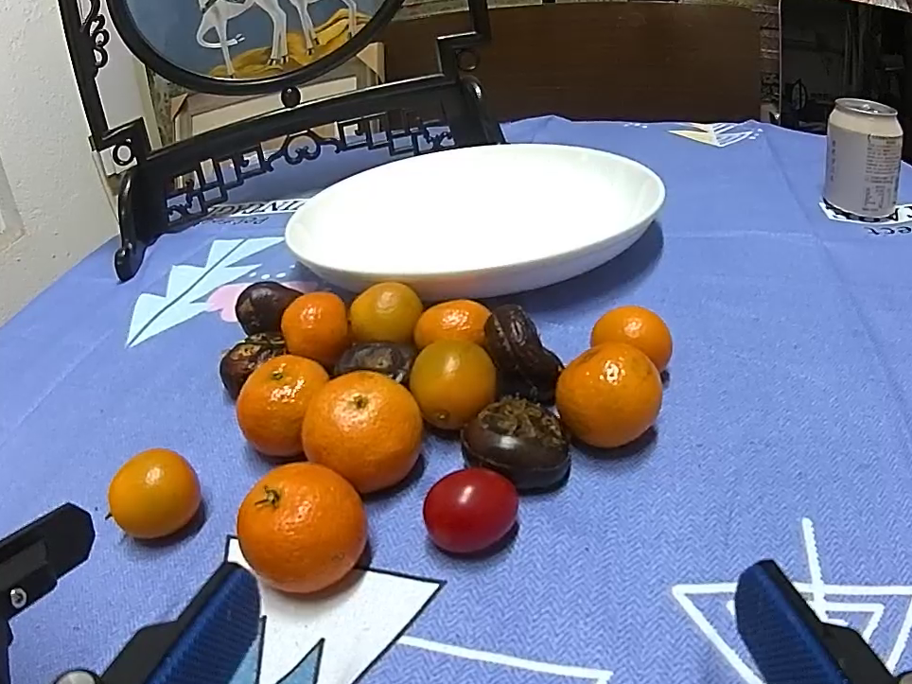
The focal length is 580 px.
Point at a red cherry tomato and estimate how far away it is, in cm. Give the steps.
Position in the image: (472, 508)
Endpoints: (423, 511), (517, 511)
Span in the image = 517 - 423 = 94 px
Physical span ~ 3.1 cm
Depth = focal length * physical span / span in the image = 580 * 3.1 / 94 = 19.1 cm
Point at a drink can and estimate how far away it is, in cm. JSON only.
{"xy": [866, 132], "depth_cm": 33.8}
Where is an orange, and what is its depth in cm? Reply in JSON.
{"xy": [304, 534], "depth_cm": 16.9}
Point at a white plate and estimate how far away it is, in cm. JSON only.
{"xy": [503, 218], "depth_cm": 40.7}
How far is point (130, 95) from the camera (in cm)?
119.0
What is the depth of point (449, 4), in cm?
108.6
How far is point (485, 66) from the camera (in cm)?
112.4
